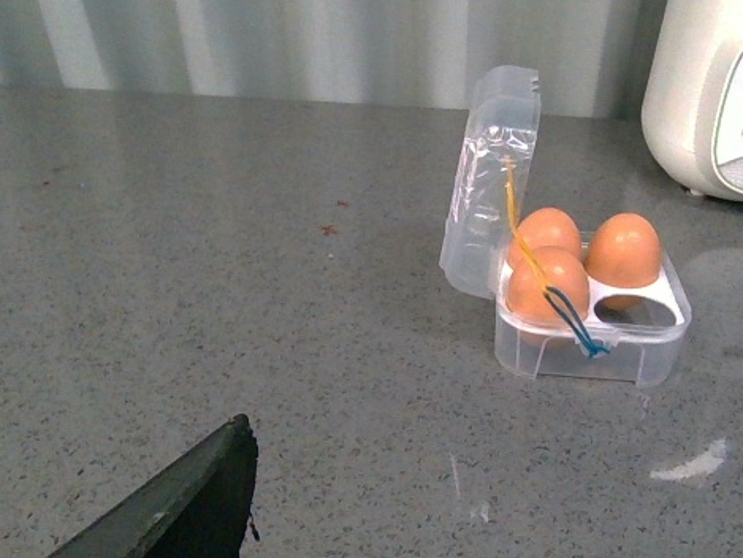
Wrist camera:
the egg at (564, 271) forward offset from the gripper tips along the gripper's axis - 7.9 in
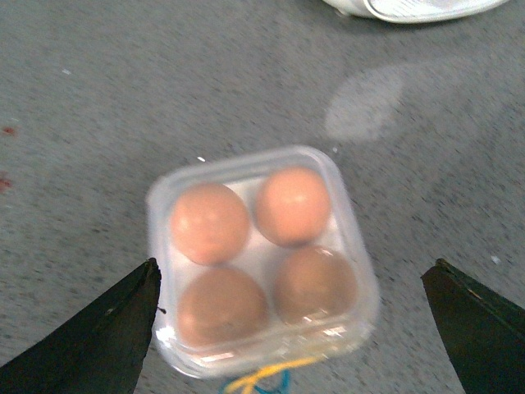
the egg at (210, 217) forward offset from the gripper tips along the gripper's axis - 2.0 in
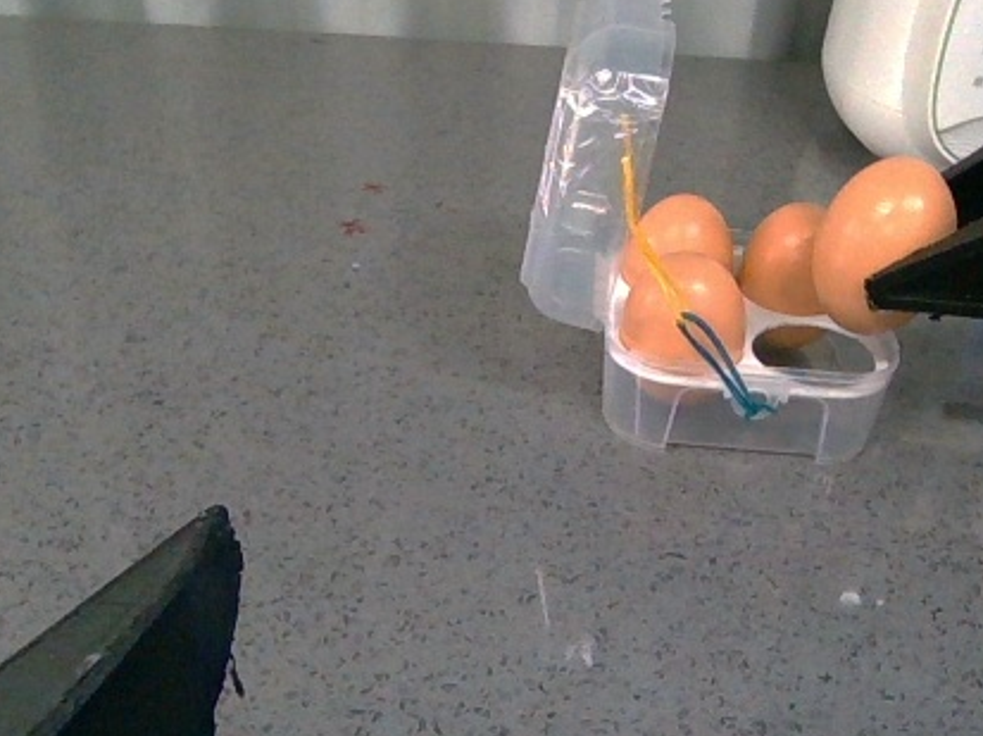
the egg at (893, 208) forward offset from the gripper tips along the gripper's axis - 7.5 in
